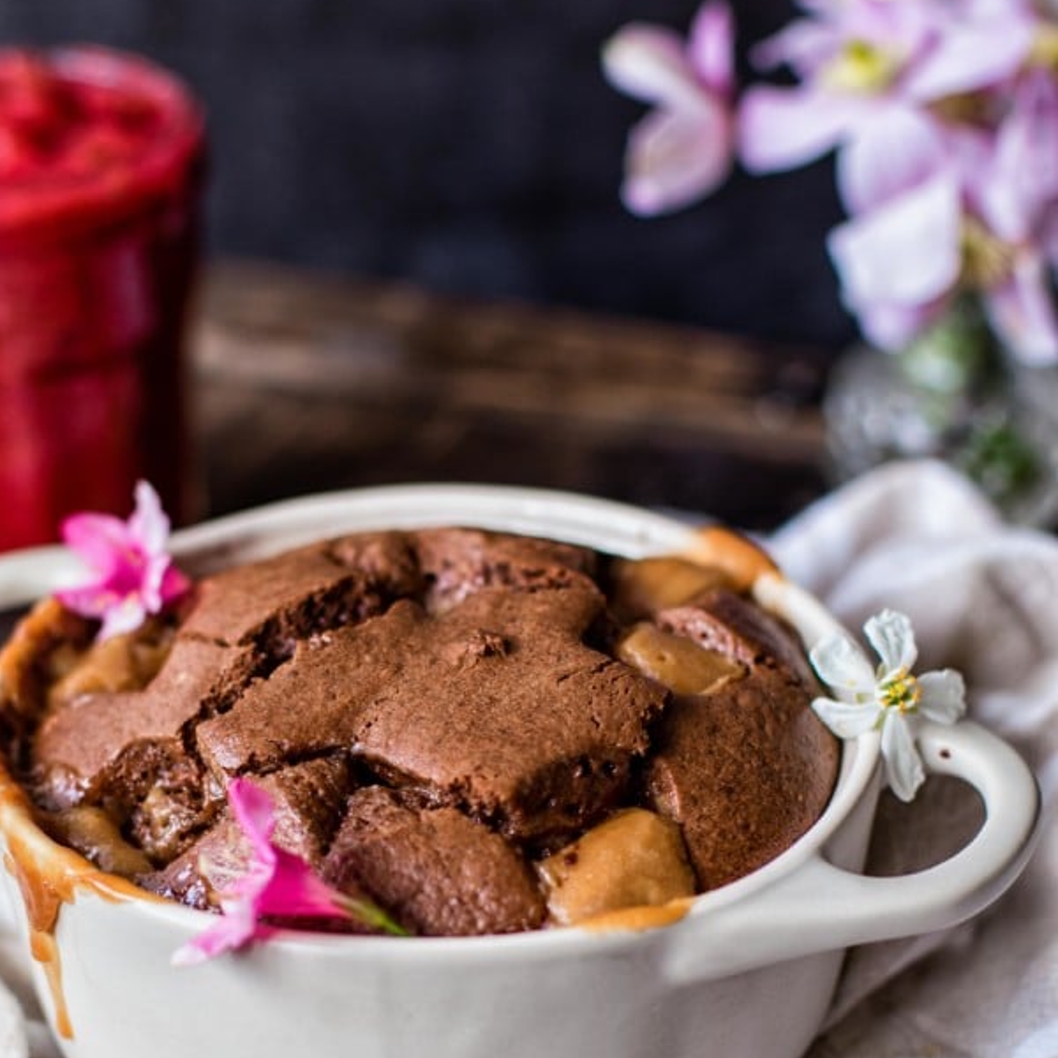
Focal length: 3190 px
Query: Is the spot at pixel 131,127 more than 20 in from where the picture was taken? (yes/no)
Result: yes
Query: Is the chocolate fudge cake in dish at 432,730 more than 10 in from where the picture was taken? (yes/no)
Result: yes
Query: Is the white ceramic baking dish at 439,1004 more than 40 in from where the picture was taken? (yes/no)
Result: no
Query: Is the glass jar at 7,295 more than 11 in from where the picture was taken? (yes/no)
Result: yes
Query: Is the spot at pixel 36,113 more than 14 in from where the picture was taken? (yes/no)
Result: yes
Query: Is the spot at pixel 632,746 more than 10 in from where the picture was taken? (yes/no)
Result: yes
